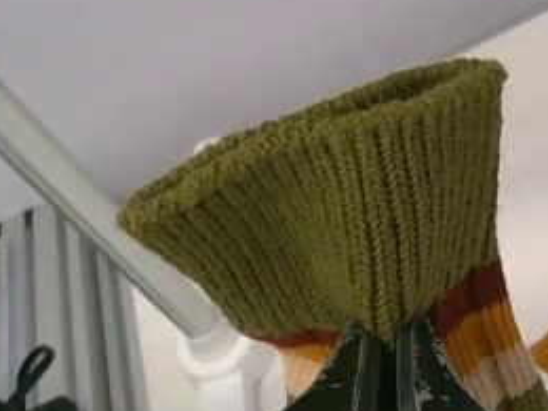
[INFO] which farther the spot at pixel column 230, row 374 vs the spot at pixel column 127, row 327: spot at pixel column 127, row 327
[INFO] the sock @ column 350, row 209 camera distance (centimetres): 12.4
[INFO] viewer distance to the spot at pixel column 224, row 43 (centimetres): 67.2
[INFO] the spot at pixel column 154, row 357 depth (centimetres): 57.9
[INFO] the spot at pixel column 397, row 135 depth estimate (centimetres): 11.9
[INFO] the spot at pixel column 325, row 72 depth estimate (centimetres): 70.8
